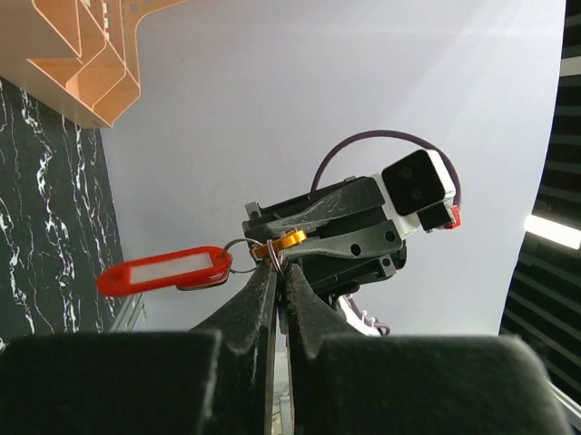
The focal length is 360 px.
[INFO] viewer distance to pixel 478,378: 3.1 cm
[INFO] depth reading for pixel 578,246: 208.4 cm
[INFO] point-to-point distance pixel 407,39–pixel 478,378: 80.3 cm
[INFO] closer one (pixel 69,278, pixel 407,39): pixel 69,278
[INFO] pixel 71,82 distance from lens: 45.7 cm
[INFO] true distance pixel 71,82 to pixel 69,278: 25.5 cm
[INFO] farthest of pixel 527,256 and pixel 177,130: pixel 527,256
